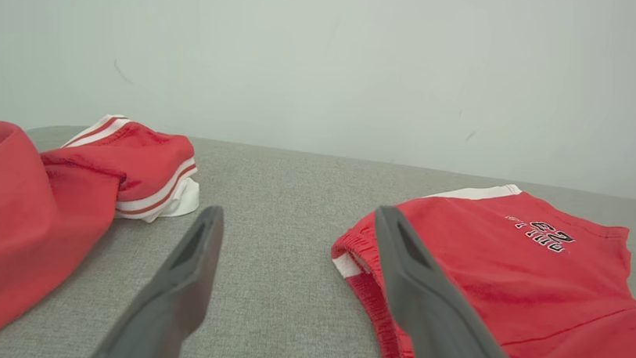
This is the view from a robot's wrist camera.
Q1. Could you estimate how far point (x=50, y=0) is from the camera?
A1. 0.50 meters

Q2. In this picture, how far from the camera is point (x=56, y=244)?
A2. 0.20 meters

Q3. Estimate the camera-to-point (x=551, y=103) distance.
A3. 0.63 meters

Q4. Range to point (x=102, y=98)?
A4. 0.57 meters

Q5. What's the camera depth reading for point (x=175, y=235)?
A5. 0.27 meters

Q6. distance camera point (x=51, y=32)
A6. 0.52 meters

